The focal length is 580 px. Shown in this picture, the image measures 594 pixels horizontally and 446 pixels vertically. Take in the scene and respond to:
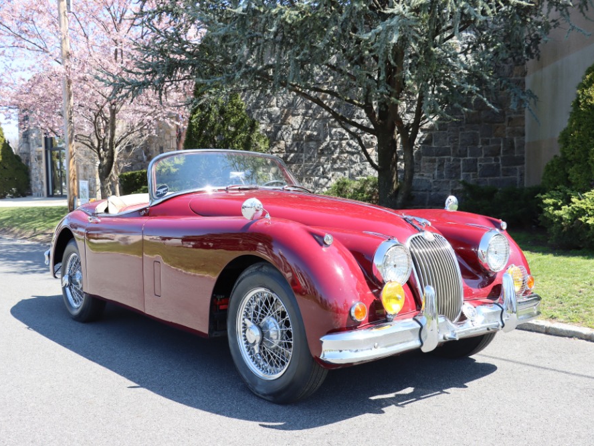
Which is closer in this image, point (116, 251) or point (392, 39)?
point (116, 251)

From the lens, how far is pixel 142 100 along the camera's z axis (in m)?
16.2

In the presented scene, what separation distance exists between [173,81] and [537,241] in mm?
6717

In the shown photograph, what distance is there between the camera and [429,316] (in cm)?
345

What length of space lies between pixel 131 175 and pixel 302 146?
8.98 m

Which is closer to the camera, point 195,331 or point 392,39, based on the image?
point 195,331

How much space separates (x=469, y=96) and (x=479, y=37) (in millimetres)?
1017

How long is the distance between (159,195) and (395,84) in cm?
580

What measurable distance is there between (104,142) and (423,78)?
10250 millimetres

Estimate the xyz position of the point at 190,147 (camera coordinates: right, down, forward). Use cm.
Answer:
(-266, -189, 1436)

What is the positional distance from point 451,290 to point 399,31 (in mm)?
4582

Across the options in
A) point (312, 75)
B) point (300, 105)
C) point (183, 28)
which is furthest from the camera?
point (300, 105)

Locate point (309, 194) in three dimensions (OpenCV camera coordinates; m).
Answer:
(0.11, -0.26, 5.23)

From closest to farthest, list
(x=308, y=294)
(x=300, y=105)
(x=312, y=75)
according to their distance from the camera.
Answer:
(x=308, y=294)
(x=312, y=75)
(x=300, y=105)

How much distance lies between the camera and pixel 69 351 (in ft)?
15.8

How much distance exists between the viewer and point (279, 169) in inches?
222

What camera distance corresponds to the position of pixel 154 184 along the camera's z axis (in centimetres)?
507

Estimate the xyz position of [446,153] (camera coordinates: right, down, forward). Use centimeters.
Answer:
(347, -161, 1345)

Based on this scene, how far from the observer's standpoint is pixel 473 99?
9319 mm

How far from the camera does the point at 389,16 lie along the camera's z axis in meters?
8.62

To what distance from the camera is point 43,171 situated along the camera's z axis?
1308 inches

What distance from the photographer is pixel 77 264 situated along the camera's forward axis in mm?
5948

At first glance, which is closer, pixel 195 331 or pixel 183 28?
pixel 195 331
